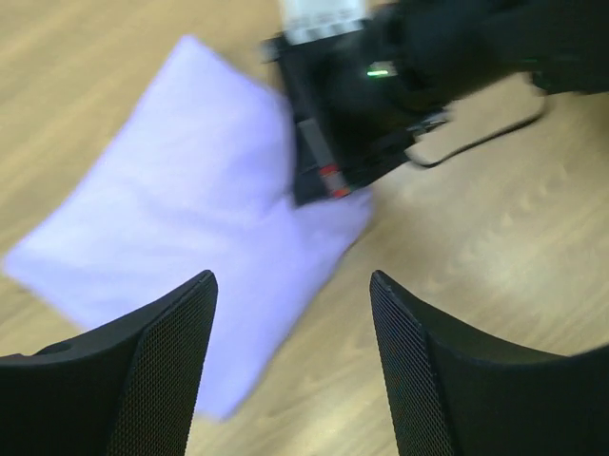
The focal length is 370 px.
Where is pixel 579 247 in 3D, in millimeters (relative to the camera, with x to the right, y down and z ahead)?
(232, 13, 315)

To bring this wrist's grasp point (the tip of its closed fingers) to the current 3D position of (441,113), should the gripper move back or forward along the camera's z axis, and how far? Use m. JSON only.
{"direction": "forward", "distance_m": 0.040}

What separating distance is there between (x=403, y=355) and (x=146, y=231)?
0.917 ft

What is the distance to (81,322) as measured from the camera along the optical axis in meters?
0.32

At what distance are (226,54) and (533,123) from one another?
0.941 ft

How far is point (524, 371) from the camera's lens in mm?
45

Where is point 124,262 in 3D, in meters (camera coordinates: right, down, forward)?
(-0.159, 0.026, 0.321)

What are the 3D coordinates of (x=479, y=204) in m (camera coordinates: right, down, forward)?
(0.149, -0.024, 0.322)

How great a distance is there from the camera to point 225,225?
0.31 meters

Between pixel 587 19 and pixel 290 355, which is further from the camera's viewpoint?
pixel 290 355

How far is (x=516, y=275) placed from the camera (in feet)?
1.03

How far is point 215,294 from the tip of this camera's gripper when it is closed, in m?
0.03

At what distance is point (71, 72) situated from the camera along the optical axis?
1.144 feet

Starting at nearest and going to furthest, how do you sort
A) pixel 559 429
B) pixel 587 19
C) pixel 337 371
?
pixel 559 429, pixel 587 19, pixel 337 371

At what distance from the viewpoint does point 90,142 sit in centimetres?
33.8

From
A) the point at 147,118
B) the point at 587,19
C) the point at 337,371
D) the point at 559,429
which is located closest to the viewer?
the point at 559,429

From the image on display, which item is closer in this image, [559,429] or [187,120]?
[559,429]

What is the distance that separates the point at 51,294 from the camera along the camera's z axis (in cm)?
31.9

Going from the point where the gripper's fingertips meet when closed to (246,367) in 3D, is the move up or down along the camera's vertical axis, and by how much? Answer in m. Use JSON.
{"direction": "down", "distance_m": 0.090}

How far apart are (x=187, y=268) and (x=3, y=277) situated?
0.546 feet

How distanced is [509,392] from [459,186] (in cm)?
30.2

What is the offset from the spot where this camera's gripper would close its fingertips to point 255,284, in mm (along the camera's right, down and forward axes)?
(-36, 24, 155)

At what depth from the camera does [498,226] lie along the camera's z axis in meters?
0.32

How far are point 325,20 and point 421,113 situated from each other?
0.08 m

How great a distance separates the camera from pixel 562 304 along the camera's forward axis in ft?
1.01

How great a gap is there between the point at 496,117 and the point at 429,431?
325 millimetres
